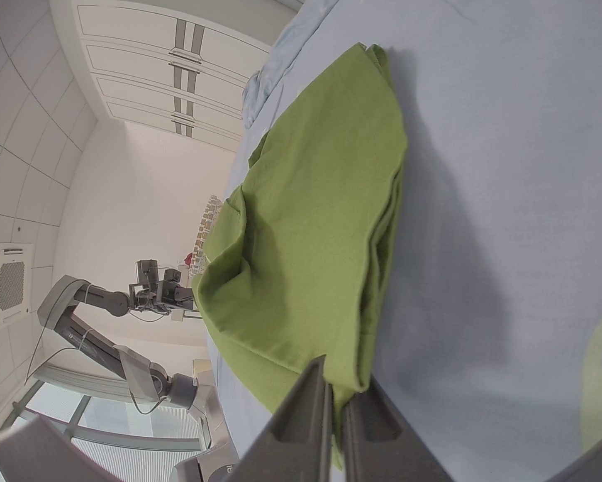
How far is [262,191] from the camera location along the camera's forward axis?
229 mm

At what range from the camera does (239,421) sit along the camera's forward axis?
231mm

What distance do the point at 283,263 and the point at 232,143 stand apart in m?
2.41

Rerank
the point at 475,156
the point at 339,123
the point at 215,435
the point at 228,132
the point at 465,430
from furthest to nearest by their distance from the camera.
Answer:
the point at 228,132
the point at 215,435
the point at 339,123
the point at 475,156
the point at 465,430

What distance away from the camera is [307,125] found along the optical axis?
0.15 metres

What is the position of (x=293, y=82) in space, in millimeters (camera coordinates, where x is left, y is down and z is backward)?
(25, -336, -402)

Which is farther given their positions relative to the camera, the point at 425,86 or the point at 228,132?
the point at 228,132

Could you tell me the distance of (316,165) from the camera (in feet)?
0.47

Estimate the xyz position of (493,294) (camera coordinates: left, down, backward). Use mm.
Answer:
(-57, 16, -48)

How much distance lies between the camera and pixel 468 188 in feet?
0.20

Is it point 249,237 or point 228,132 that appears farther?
point 228,132

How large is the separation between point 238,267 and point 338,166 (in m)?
0.15

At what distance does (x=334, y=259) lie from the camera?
0.378ft

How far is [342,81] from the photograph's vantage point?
4.96 inches

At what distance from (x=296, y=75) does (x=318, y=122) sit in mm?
379

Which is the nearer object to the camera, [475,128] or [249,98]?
[475,128]

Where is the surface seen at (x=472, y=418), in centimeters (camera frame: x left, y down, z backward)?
(-5.0, 5.5, -4.0)

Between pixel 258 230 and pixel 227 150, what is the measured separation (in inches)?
98.39

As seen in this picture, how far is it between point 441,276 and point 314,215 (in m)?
0.09

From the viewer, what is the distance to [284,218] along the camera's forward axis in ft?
0.58

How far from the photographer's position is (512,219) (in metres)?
0.05

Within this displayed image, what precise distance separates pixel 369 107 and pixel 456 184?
74 mm

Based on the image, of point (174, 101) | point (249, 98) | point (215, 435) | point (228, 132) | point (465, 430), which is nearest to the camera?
point (465, 430)
